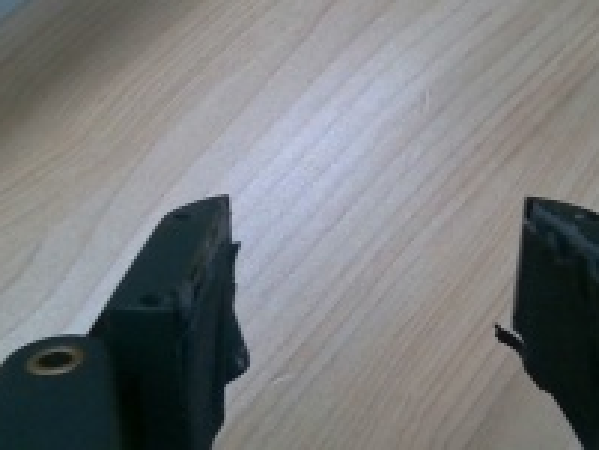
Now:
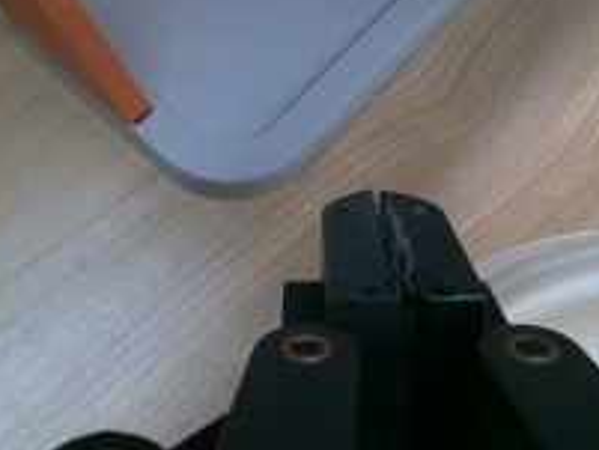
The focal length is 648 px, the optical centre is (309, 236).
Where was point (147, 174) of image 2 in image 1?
out of view
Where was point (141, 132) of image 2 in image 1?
out of view
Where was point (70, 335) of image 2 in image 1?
out of view
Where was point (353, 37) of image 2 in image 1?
out of view
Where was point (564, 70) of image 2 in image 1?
[93, 70]
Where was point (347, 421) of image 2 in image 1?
on the gripper
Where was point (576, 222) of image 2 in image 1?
[80, 198]
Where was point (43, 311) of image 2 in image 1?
out of view
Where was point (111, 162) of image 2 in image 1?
out of view
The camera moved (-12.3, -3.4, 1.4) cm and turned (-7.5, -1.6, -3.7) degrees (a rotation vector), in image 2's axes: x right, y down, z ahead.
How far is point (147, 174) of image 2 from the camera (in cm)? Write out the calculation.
Same point in image 1: out of view, so can't triangulate
Depth ~ 15.2 cm
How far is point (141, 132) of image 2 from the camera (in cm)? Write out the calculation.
Same point in image 1: out of view, so can't triangulate
Depth ~ 14.2 cm
